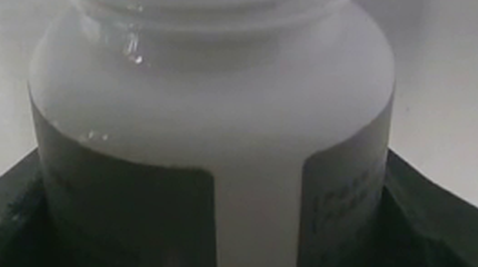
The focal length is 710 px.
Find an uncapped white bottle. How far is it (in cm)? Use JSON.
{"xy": [208, 191], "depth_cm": 8.1}
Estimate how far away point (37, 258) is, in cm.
9.6
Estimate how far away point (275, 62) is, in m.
0.083
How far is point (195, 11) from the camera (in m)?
0.080
